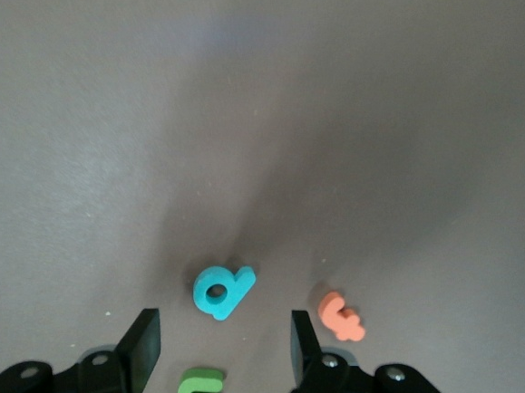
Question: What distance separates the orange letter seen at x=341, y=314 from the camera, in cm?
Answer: 19.5

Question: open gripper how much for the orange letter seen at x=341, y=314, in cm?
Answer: 1.8

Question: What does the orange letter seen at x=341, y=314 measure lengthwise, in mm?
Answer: 31

